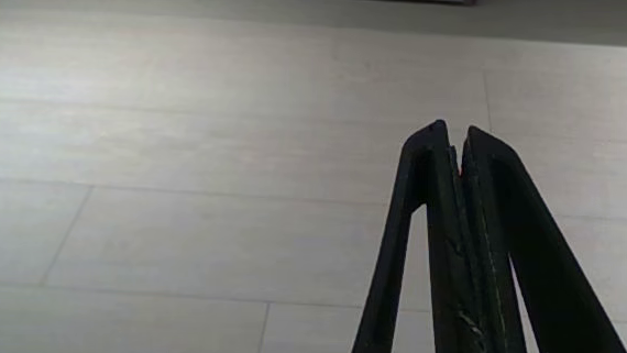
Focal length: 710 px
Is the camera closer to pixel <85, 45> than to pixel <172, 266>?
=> No.
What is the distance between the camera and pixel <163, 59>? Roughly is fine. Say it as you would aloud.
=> One hundred thirty-five centimetres.
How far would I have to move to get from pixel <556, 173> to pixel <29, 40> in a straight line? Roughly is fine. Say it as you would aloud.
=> One hundred centimetres.
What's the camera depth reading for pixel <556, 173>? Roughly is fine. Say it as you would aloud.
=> One hundred ten centimetres.
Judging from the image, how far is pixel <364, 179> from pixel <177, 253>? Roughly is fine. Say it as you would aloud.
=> Thirty centimetres.
